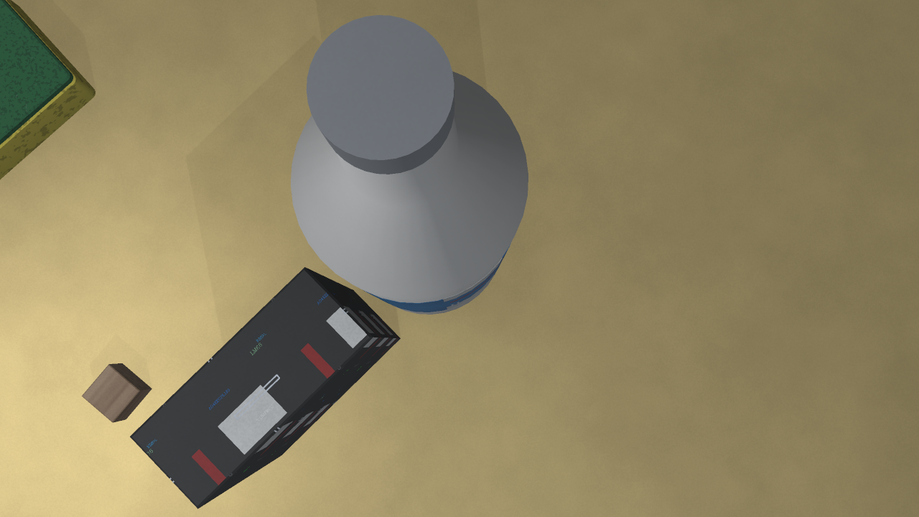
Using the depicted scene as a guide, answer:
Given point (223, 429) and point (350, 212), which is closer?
point (350, 212)

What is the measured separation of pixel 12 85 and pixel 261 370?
23.1 centimetres

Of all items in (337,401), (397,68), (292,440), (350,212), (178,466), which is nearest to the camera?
(397,68)

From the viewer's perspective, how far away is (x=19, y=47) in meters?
0.471

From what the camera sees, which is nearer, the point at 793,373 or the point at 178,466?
the point at 178,466

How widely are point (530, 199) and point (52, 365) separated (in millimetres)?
255

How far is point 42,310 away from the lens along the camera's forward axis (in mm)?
497

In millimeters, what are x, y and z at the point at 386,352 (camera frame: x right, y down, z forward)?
(-36, 47, 493)

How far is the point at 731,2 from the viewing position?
51.0 cm

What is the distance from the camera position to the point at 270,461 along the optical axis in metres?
0.451

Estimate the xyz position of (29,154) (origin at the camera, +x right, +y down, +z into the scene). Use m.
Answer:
(-0.219, -0.053, 0.501)

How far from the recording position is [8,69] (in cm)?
47.1

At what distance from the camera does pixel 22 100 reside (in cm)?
46.9

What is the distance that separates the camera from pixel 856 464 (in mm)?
490

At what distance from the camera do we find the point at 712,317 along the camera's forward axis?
1.628 ft

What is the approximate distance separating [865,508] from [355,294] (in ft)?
0.898

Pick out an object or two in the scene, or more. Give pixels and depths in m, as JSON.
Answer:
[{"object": "box", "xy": [265, 386], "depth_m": 0.337}, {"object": "bottle", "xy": [406, 169], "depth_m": 0.213}]

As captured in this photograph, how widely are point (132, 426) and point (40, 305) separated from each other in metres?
0.077
